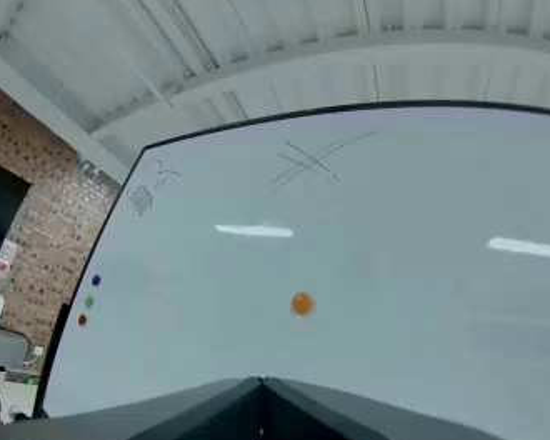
Operator: If you measured straight from the spot at (x=215, y=319) to the magnet @ (x=302, y=304) with a ruler, what would you get? Give it in centimetres. Roughly is fine. Digits only.
Robot: 15
Operator: For this image, determine the depth of the spot at (x=140, y=285). Give it in centimetres. Roughly is fine. Digits only.
Robot: 49
Operator: Work out how far the spot at (x=225, y=260) is from the spot at (x=140, y=285). Give it in centimetres. Roughly is fine. Digits only.
Robot: 22
